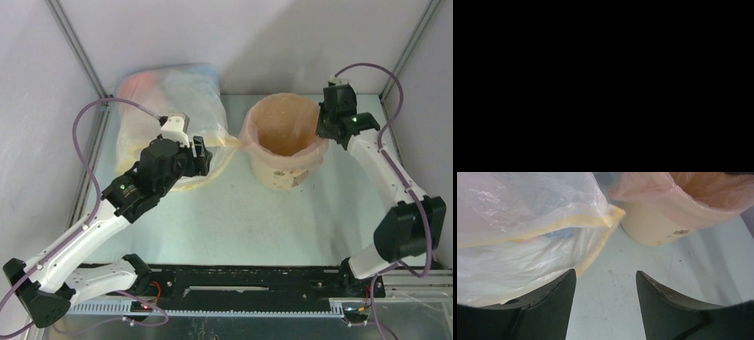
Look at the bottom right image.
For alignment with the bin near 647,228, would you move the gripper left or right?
From what I can see, right.

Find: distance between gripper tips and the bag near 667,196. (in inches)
The fingertips are 7.4 inches from the bag near 667,196.

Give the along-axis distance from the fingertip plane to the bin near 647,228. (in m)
Around 0.213 metres to go.

